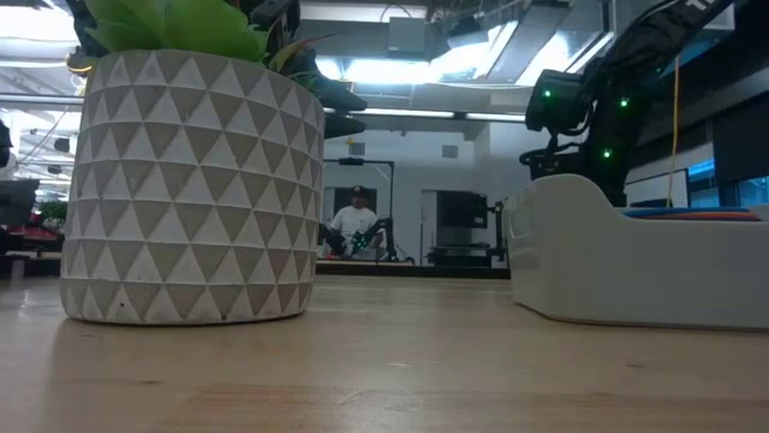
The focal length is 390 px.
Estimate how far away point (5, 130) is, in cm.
40.7
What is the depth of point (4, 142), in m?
0.401
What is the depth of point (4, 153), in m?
0.408
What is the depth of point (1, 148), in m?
0.405
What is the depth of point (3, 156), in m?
0.406
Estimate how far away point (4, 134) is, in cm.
40.5
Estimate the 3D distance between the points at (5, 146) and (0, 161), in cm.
1.8
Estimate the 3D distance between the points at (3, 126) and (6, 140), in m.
0.014
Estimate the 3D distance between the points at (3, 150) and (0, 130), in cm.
2.1
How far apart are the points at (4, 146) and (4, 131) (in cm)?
1.7
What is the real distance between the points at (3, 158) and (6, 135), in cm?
2.4
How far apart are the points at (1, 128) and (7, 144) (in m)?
0.018
